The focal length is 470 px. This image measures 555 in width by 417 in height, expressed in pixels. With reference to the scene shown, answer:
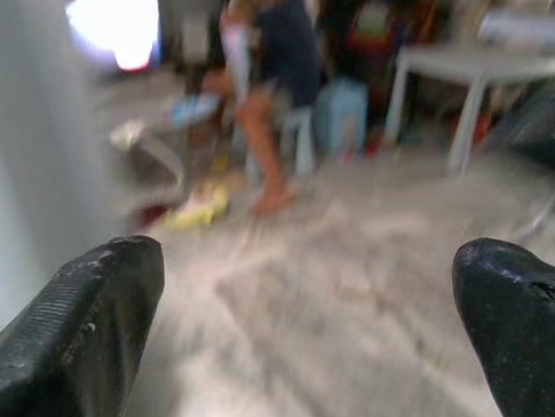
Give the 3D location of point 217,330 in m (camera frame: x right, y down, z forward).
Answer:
(-0.161, 0.330, 1.238)

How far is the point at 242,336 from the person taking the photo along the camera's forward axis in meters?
1.217

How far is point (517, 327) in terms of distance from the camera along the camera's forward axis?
0.250 ft

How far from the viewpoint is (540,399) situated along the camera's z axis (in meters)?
0.070

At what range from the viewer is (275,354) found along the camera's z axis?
3.812ft

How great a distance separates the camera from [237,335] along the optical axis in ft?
4.006

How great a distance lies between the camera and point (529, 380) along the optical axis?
0.073m

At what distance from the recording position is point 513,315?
7.8 cm

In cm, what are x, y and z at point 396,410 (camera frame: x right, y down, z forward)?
(26.8, 45.5, 102.1)

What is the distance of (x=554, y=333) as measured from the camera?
0.067 meters

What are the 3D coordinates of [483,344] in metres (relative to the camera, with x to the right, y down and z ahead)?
(0.040, 0.027, 0.089)

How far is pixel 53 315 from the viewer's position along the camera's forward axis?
0.061m

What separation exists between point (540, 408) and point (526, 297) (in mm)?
17
